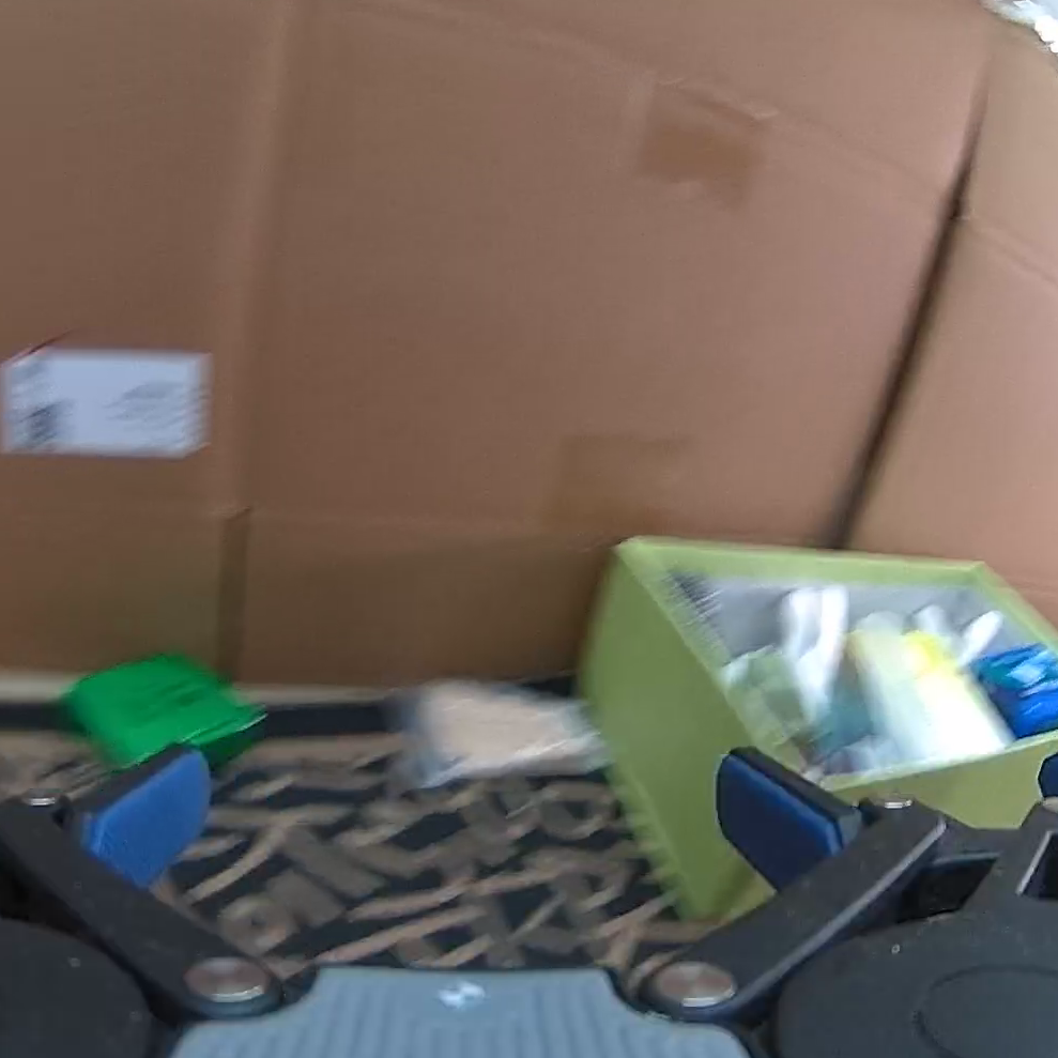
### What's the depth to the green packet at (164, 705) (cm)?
31.6 centimetres

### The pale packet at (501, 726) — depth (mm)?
369 millimetres

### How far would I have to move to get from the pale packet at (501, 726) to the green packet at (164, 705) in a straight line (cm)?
15.4 centimetres

